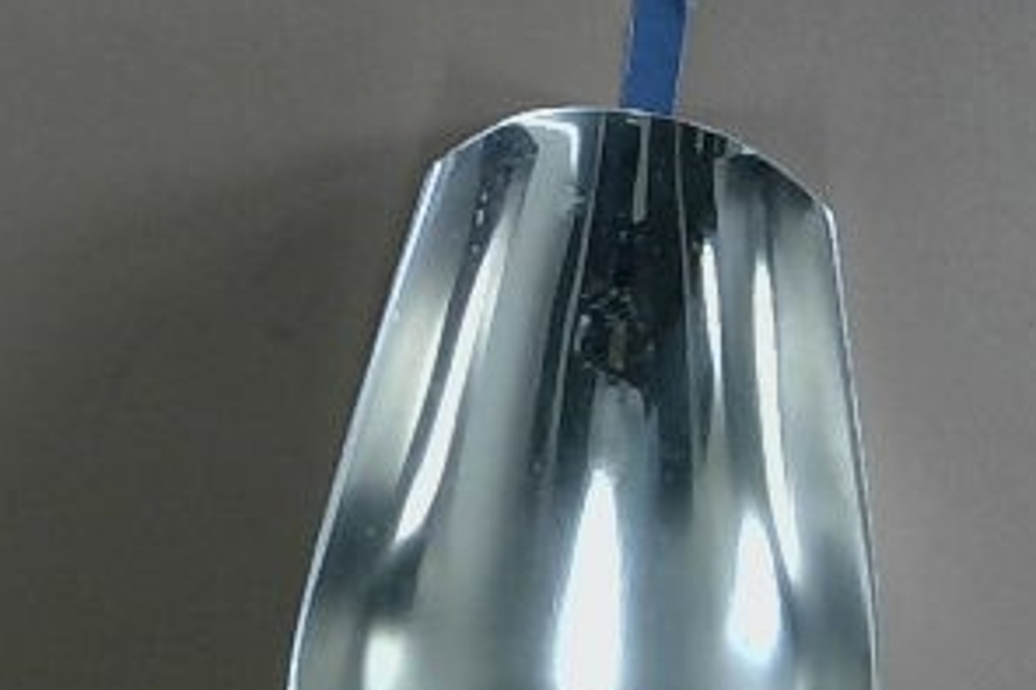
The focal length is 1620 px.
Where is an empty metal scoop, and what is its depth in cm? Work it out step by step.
Pixel: (582, 551)
Edge pixels: (328, 503), (875, 621)
Size in pixels = √((875 − 328)² + (621 − 503)²) = 560 px
True size ≈ 9.6 cm
Depth = focal length × true size / size in pixels = 1620 × 9.6 / 560 = 27.8 cm
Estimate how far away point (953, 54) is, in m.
0.291
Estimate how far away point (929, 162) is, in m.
0.293
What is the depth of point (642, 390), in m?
0.280
